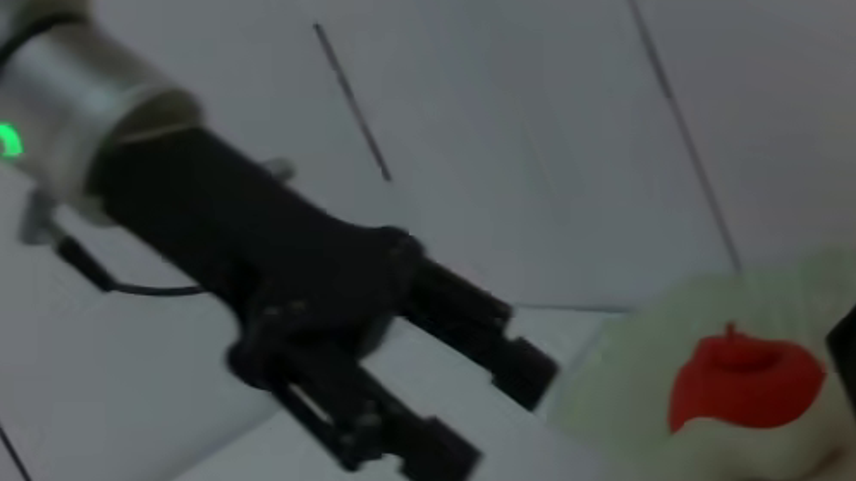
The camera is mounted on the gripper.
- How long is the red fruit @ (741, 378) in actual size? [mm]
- The estimated length of the red fruit @ (741, 378) is 74 millimeters.
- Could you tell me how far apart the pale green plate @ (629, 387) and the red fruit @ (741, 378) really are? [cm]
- Measured point to point, the pale green plate @ (629, 387) and the red fruit @ (741, 378) are 10.2 centimeters apart.
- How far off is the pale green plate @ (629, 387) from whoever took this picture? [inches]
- The z-distance from the camera to the pale green plate @ (629, 387) is 23.3 inches.
